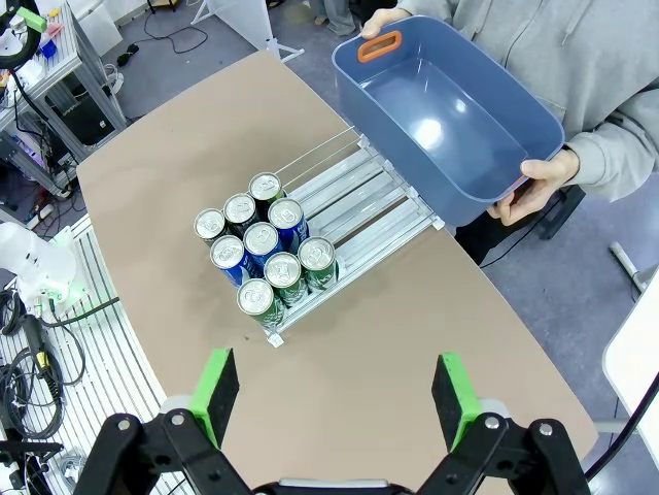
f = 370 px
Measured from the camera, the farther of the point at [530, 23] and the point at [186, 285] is the point at [186, 285].
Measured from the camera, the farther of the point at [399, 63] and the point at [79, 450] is the point at [79, 450].
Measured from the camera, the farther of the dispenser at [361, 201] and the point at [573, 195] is the point at [573, 195].
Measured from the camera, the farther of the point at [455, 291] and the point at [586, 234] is the point at [586, 234].
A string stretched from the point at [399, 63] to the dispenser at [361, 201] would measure 0.266 meters.
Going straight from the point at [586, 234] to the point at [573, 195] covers 0.475 meters.
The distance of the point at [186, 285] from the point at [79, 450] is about 0.534 meters.
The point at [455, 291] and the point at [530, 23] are 0.456 meters apart.
